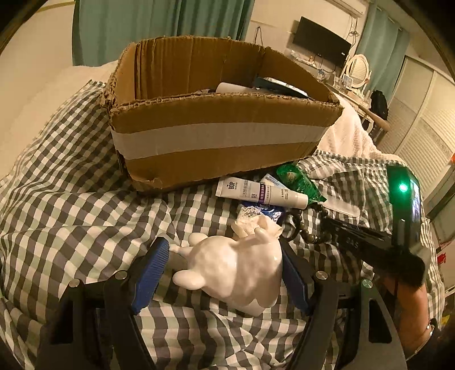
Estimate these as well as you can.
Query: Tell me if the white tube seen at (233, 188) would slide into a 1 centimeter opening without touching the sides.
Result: No
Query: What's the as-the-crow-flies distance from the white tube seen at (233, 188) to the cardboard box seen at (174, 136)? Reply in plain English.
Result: Looks like 10.2 centimeters.
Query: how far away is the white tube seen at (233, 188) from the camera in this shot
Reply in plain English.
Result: 20.9 centimeters or so.
